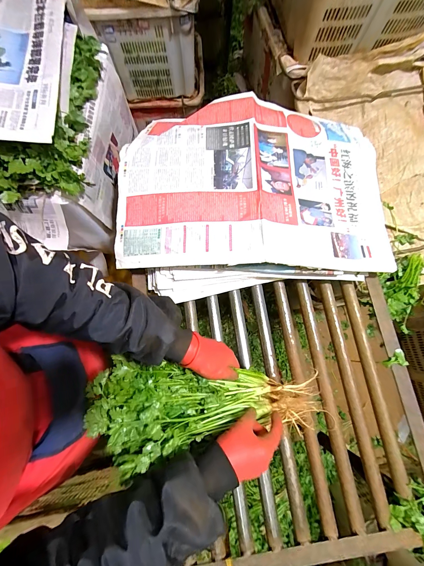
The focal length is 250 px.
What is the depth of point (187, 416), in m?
0.377
